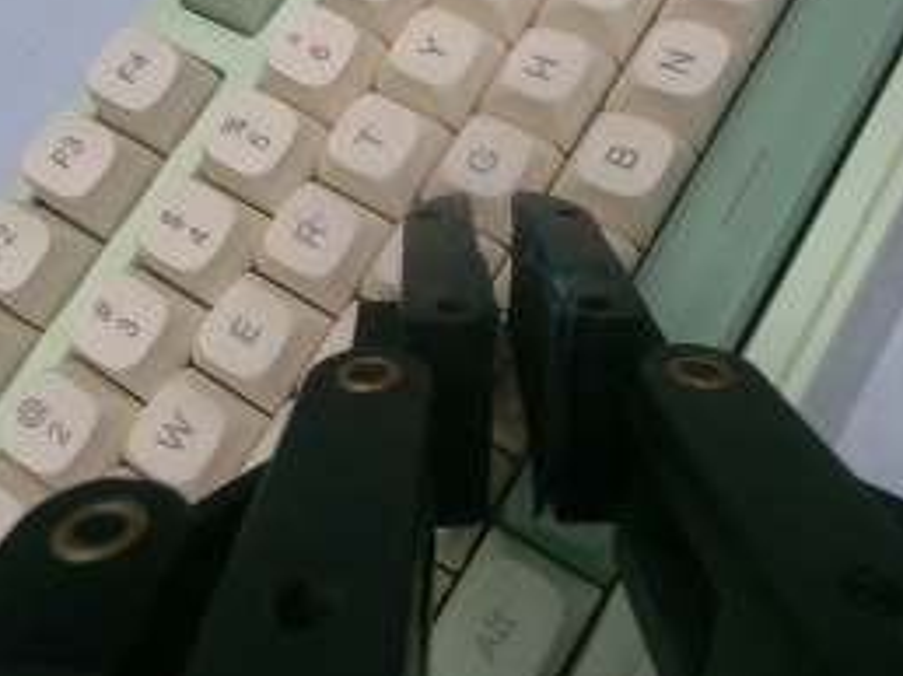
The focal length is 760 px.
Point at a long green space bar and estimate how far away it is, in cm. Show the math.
Position in the image: (806, 113)
Endpoints: (746, 87), (844, 142)
Size in pixels = sqrt((844 - 746)**2 + (142 - 87)**2) = 112 px
Physical size ~ 1.7 cm
Distance from the camera = focal length * physical size / size in pixels = 760 * 1.7 / 112 = 11.5 cm
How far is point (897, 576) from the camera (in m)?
0.052
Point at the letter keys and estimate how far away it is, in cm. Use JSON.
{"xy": [376, 141], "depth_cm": 12.5}
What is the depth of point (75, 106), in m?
0.143
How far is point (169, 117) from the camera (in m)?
0.135
